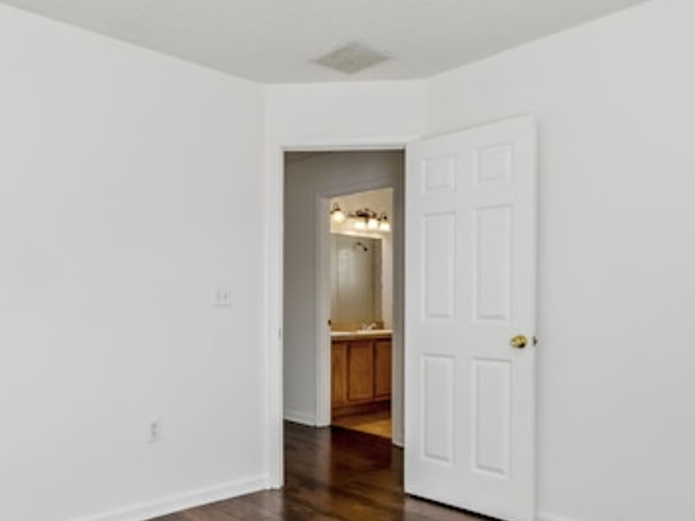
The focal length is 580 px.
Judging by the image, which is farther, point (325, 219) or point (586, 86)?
point (325, 219)

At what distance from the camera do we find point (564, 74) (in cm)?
316

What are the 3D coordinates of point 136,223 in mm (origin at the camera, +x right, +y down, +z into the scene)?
(-1135, -192, 3017)

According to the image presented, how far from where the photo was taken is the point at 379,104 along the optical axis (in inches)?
147

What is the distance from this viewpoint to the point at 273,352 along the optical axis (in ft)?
11.8

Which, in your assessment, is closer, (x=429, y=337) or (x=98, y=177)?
(x=98, y=177)

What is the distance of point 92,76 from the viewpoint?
2900 mm

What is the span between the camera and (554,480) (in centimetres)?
301

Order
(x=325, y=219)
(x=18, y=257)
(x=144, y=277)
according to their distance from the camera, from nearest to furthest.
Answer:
(x=18, y=257), (x=144, y=277), (x=325, y=219)

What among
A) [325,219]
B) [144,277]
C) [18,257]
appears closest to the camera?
[18,257]

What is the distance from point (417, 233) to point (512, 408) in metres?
1.14

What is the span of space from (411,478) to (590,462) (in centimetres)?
103

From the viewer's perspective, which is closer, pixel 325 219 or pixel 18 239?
pixel 18 239

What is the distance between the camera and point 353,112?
3.73m

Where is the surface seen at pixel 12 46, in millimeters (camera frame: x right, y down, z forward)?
(-1549, -982, 2619)

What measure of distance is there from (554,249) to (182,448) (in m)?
2.28

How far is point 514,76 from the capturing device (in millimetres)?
3358

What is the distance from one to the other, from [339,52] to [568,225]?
152 cm

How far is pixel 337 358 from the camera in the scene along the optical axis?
5.61m

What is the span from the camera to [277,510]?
10.2 feet

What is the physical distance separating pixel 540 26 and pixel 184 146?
1.94 m

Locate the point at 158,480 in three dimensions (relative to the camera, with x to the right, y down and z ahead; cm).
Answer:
(-104, 121, 298)

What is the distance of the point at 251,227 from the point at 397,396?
2.02m
